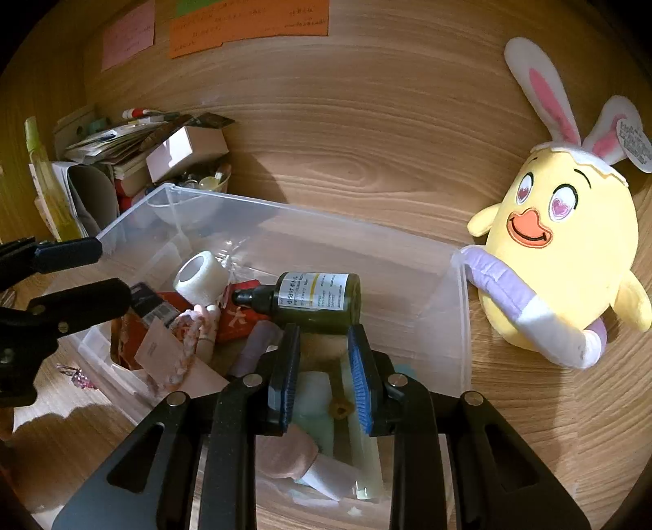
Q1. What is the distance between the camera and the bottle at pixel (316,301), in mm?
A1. 151 mm

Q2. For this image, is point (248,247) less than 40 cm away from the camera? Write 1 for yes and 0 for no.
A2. 1

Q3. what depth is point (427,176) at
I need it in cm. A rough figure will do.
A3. 24 cm

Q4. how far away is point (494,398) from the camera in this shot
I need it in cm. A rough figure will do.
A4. 14 cm

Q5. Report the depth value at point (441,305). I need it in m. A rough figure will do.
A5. 0.16 m

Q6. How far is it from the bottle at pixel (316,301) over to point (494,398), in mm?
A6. 161 mm

